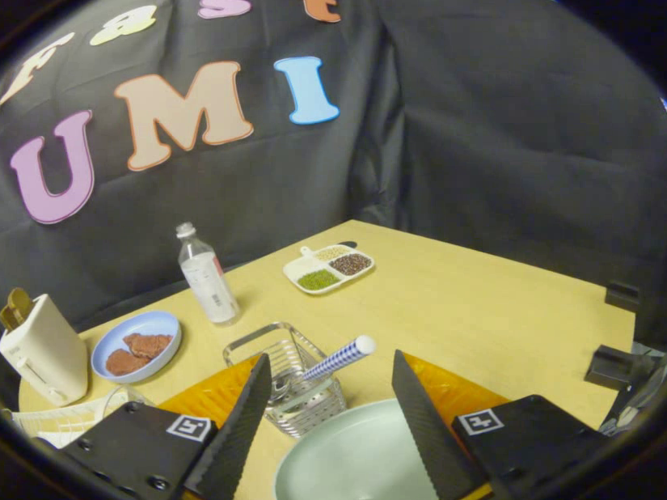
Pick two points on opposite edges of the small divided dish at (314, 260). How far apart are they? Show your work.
Real span ≈ 18.9 cm
Edges: (284, 271), (373, 267)
Span in the image = √((373 − 284)² + (271 − 267)²) = 89 px
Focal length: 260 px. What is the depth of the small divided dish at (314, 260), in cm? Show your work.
Depth = focal length × real span ÷ span in the image = 260 × 18.9 ÷ 89 = 55.2 cm
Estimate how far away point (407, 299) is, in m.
0.42
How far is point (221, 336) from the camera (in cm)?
40.1
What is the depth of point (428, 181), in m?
1.00
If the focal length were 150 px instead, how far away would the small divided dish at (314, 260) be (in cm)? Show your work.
Depth = focal length × real span ÷ span in the image = 150 × 18.9 ÷ 89 = 31.9 cm
